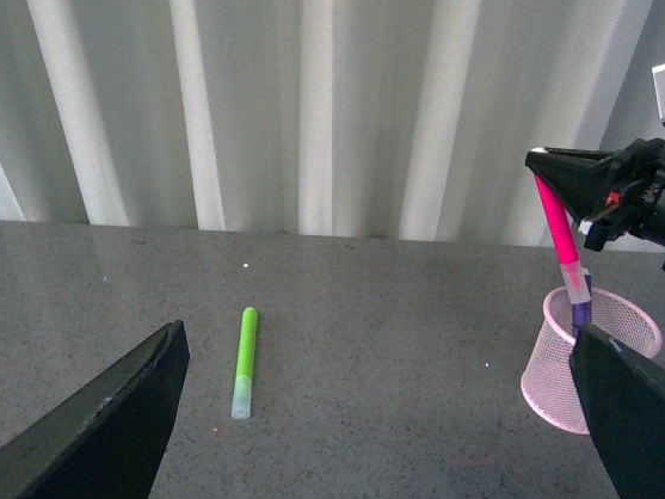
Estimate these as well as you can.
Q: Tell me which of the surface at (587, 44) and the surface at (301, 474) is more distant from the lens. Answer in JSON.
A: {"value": "surface at (587, 44)"}
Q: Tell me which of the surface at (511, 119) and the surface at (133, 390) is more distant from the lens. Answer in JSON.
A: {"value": "surface at (511, 119)"}
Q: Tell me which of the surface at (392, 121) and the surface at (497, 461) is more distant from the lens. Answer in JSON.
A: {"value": "surface at (392, 121)"}
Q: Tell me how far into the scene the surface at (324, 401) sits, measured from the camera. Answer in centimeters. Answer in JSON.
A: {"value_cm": 43.0}
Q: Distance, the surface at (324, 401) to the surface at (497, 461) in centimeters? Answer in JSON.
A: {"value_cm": 15.2}
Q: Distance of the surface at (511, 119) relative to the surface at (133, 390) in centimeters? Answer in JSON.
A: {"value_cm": 63.5}
